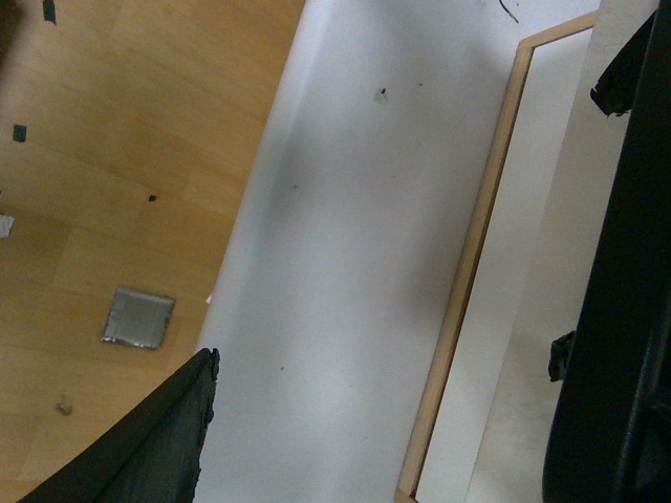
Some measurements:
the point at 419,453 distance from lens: 28 cm
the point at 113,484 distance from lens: 6 cm
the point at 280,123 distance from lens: 23 cm
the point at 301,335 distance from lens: 24 cm
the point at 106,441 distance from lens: 7 cm
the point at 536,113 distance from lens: 30 cm
